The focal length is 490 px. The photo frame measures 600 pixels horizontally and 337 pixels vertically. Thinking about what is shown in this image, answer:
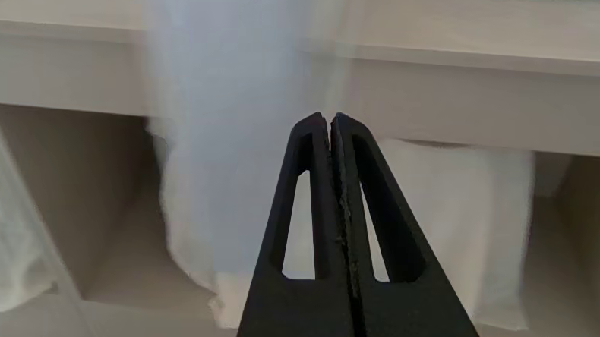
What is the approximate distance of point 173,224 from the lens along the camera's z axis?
0.73 m

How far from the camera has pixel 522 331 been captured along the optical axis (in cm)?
77.4

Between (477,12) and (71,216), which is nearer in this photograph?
(477,12)

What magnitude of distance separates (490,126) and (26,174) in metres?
0.54

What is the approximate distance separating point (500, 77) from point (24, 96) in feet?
1.52

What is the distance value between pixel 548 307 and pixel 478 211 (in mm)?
277

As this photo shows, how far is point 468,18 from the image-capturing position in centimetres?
44.9

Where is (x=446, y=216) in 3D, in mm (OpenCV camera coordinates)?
(197, 64, 676)

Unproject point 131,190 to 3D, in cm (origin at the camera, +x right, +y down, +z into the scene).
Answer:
(-31.8, 4.1, 92.8)

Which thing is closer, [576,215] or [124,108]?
[124,108]

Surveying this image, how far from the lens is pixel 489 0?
477mm

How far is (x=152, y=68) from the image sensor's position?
0.45 meters

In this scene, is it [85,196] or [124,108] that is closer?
[124,108]

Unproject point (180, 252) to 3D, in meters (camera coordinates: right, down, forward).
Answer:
(-0.185, 0.129, 0.763)

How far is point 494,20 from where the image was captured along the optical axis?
1.466 feet

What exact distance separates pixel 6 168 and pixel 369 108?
445 mm

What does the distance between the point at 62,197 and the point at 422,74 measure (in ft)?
1.76

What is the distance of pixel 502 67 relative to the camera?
40.9 cm

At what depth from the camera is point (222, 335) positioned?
78.9 centimetres

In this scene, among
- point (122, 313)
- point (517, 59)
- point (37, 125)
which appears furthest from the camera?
point (122, 313)

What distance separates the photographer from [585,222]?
850 millimetres

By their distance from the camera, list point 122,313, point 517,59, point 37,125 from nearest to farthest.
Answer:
point 517,59
point 37,125
point 122,313

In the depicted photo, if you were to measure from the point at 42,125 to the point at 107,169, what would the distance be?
200 mm
